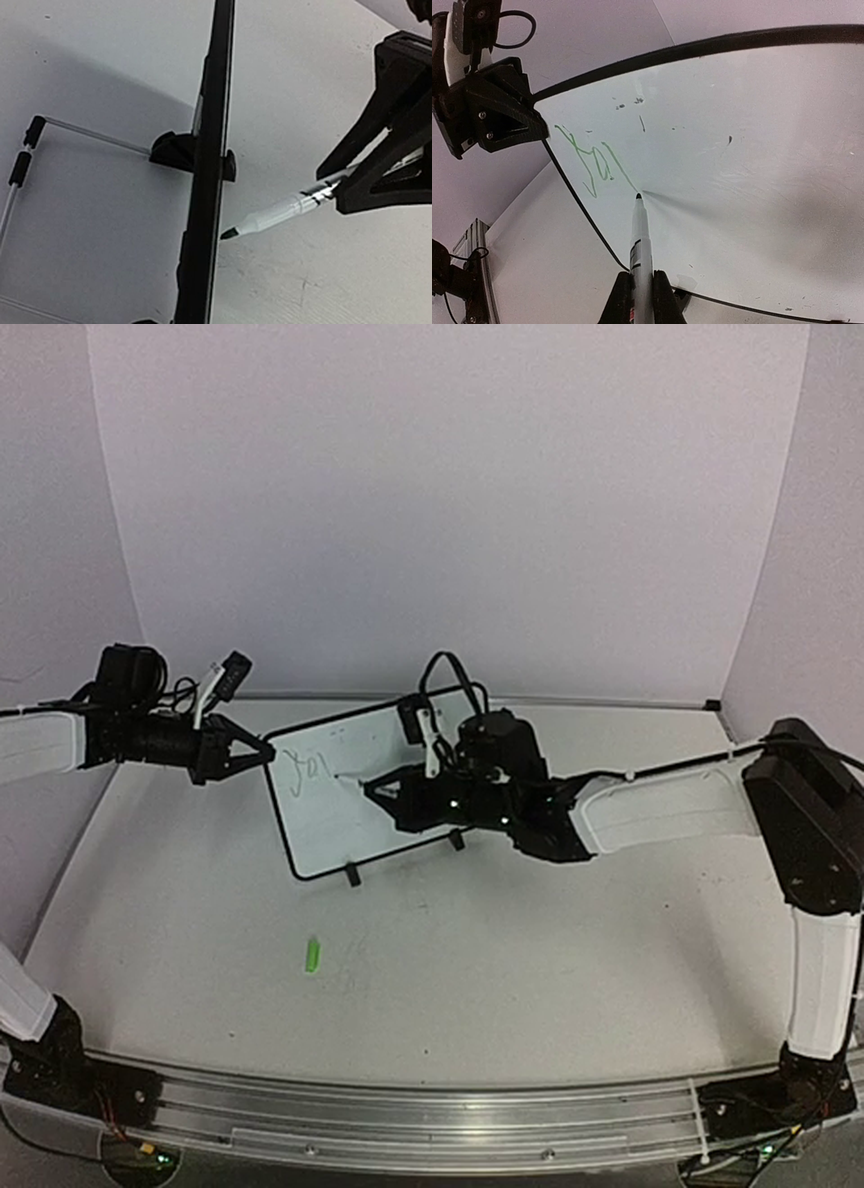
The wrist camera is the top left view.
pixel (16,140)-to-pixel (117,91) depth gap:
3 inches
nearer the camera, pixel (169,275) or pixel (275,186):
pixel (169,275)
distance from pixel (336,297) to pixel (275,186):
4 inches
